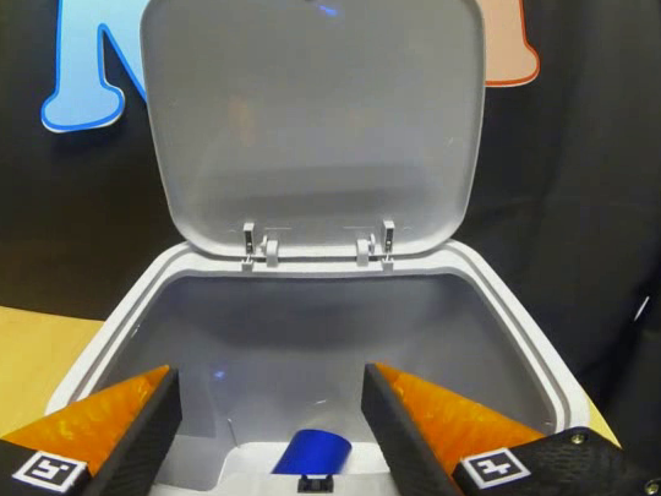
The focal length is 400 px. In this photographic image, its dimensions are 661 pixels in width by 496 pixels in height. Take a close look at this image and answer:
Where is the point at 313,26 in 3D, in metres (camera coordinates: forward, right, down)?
(0.172, -0.004, -0.129)

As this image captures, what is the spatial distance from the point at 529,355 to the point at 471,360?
75mm

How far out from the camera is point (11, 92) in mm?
341

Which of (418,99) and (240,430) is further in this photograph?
(240,430)

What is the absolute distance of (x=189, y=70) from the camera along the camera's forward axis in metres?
0.18

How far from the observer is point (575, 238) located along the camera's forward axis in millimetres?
544

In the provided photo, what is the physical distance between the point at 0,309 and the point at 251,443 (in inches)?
21.32

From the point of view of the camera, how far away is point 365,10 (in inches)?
6.61

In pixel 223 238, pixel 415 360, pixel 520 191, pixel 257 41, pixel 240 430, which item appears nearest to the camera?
pixel 257 41

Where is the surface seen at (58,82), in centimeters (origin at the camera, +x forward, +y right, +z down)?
(34.3, -32.1, -22.0)

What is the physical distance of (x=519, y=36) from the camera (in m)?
0.39

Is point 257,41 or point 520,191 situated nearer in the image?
point 257,41

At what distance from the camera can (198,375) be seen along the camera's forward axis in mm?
285

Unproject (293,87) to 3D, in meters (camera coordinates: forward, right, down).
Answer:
(0.193, -0.018, -0.097)

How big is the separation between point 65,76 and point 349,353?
46.2 centimetres

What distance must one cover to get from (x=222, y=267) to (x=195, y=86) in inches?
5.12

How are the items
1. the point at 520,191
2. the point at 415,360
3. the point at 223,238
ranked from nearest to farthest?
the point at 223,238, the point at 415,360, the point at 520,191

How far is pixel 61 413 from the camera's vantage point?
9.2cm

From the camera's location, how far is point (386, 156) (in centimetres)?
22.3

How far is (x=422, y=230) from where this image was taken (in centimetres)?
25.7

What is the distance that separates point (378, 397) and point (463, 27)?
0.21m

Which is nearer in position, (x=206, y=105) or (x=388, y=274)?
(x=206, y=105)

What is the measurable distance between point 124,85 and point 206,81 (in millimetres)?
259
